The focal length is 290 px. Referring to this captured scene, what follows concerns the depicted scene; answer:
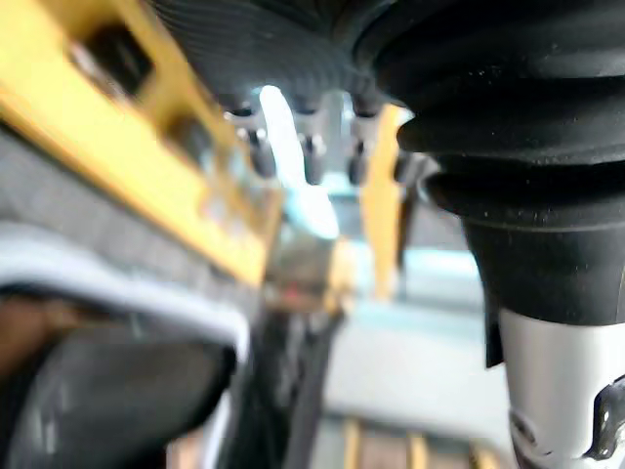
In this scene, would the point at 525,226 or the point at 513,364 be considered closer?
the point at 525,226

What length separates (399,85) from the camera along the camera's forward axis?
0.217 ft

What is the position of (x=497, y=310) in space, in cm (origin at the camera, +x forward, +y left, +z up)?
(8.4, -4.9, -1.9)

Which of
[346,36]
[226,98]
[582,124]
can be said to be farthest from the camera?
[226,98]

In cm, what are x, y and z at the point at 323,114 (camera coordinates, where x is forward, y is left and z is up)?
(13.7, -0.1, 5.9)

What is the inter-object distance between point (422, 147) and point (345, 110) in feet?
0.220

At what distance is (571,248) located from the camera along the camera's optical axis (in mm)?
61

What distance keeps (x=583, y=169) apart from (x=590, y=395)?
0.058 meters

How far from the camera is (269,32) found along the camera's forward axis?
2.96 inches

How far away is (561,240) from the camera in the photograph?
6.2 cm

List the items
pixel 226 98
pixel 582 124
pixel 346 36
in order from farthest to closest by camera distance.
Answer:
1. pixel 226 98
2. pixel 346 36
3. pixel 582 124

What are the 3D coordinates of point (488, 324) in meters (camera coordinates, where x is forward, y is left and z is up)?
(0.102, -0.057, -0.028)

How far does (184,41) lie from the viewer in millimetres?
81

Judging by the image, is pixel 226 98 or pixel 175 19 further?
pixel 226 98

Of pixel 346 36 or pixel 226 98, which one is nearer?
pixel 346 36

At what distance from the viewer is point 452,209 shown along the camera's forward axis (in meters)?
0.073

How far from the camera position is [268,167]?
0.160 m

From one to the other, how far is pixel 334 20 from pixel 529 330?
90 mm

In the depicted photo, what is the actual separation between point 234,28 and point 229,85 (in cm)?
2.4

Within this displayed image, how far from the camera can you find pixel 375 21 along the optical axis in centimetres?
6.1

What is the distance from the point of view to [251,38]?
7.8 cm

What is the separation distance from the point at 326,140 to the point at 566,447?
0.151 meters
